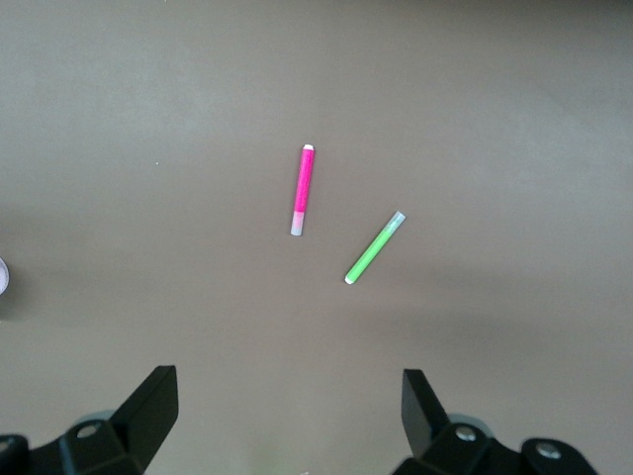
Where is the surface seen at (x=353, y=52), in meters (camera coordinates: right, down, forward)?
(0.048, -0.260, 0.531)

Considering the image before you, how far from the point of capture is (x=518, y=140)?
0.553 m

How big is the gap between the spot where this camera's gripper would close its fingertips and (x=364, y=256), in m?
0.423

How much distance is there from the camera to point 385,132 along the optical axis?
0.551m

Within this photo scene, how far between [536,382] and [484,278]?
20.5 cm

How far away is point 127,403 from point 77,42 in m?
0.590

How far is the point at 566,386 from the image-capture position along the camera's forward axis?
24.65 inches

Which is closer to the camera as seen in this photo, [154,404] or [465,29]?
[154,404]

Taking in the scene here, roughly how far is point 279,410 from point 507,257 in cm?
44.1

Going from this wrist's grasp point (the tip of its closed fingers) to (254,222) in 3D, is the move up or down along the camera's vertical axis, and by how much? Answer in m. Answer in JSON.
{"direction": "up", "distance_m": 0.085}

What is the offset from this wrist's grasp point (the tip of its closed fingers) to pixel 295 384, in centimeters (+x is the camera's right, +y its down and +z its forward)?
(-2.8, 17.8, 46.1)

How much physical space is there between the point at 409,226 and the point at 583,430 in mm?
467

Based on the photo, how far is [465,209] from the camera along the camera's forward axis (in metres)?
0.572

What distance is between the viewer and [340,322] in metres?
0.605

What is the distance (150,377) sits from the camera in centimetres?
13.5

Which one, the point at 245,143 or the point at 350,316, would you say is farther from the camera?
the point at 350,316

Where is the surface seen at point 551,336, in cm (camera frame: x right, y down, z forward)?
(37.3, 15.7, 61.0)

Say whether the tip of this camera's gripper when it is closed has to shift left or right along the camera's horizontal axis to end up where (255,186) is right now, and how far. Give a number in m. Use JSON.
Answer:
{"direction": "left", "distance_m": 0.083}

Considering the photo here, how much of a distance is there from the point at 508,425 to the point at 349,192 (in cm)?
47.6

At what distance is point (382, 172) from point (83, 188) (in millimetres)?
444

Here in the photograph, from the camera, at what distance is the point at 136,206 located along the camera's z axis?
0.571 metres

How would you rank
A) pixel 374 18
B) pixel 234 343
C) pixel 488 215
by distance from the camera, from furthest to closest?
pixel 234 343
pixel 488 215
pixel 374 18

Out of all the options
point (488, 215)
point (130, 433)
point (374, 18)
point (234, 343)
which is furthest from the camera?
point (234, 343)

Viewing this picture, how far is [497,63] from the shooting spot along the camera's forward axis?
0.534 metres

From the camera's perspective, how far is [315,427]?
64.0 centimetres

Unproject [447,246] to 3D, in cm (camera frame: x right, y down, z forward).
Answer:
(19.6, 1.2, 58.3)

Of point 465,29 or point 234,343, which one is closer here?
point 465,29
